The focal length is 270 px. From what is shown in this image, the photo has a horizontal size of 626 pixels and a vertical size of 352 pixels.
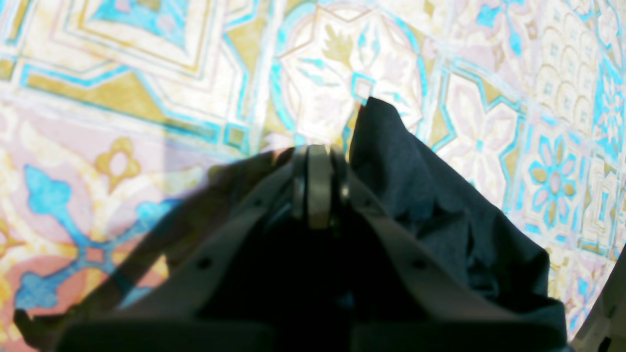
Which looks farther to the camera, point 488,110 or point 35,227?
point 488,110

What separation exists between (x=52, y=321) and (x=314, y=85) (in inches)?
6.16

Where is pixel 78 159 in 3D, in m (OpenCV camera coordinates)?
(-0.097, -0.008, 0.106)

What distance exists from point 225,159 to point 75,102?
2.41 inches

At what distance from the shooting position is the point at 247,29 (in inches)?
5.05

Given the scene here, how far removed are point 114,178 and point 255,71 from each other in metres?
0.079

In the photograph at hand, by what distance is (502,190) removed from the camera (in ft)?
0.691

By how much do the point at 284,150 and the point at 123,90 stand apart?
7.4 centimetres

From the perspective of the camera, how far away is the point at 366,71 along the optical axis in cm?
15.6

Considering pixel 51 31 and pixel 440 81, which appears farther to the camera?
pixel 440 81

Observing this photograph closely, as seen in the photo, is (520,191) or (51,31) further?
(520,191)

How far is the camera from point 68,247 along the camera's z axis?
106mm

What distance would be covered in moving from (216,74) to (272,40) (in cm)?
3.3

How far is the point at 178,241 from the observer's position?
122 mm

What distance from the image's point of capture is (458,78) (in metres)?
0.185

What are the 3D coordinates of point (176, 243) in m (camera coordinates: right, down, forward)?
(-0.065, 0.030, 0.121)

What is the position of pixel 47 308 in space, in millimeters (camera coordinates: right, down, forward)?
(-109, 53, 105)

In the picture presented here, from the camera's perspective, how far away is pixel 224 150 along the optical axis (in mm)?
128

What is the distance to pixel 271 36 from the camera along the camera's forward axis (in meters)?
0.133

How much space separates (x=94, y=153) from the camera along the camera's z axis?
0.354 ft

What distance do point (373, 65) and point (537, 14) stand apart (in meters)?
0.169
